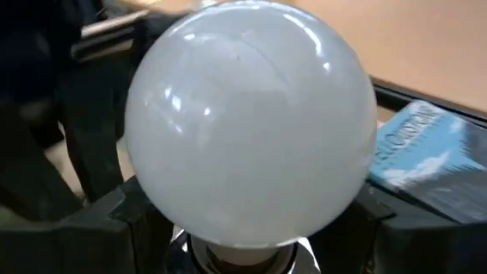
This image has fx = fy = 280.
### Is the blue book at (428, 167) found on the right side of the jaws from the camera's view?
yep

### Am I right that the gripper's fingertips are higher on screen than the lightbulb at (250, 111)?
nope

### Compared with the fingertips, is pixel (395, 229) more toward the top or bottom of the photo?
bottom

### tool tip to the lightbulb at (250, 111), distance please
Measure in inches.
2.2 inches

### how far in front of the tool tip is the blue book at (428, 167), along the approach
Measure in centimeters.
9.9 centimeters

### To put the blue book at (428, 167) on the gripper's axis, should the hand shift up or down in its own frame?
down

